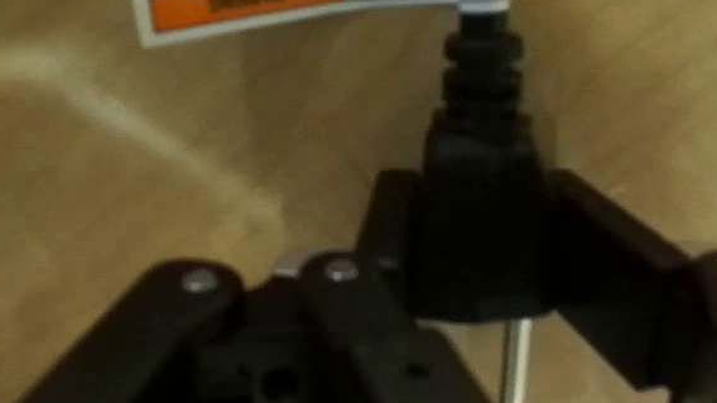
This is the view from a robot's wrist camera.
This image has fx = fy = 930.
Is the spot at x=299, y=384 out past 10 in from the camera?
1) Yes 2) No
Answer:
2
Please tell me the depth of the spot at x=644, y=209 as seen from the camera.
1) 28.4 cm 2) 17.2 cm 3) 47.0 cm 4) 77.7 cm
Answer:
2
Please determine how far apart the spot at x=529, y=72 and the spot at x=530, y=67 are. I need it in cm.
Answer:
0.1 cm
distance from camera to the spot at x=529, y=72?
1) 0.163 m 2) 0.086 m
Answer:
1
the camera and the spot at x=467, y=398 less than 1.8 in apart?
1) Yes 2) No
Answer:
2
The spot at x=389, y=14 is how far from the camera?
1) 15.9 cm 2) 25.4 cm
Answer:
1
